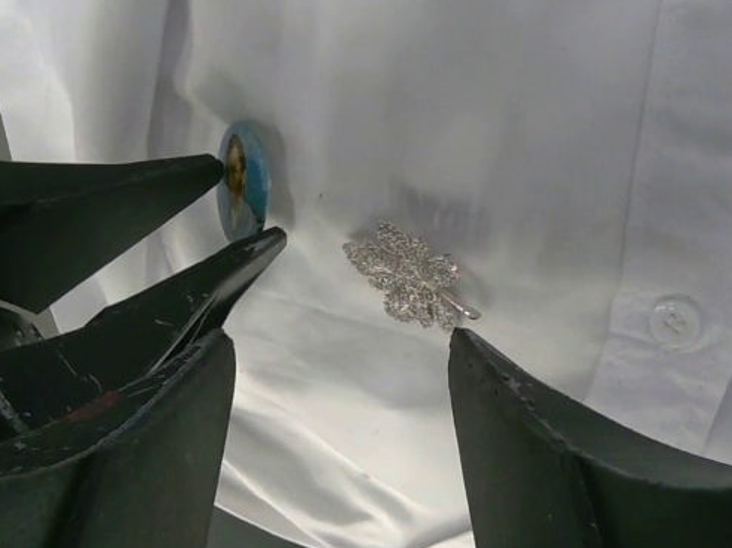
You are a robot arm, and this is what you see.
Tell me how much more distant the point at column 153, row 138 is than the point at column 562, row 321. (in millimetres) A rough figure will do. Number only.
53

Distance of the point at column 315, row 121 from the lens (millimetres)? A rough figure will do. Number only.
176

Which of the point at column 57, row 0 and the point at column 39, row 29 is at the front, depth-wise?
point at column 57, row 0

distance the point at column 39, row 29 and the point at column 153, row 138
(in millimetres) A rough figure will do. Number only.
91

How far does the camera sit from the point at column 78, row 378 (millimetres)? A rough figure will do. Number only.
116

